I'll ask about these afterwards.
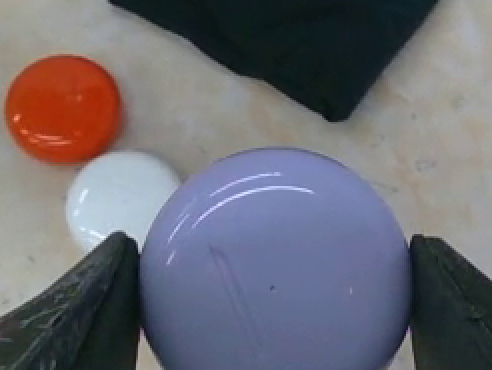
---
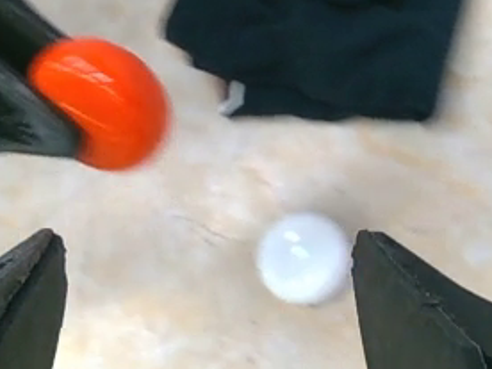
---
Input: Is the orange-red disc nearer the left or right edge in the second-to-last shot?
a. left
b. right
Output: a. left
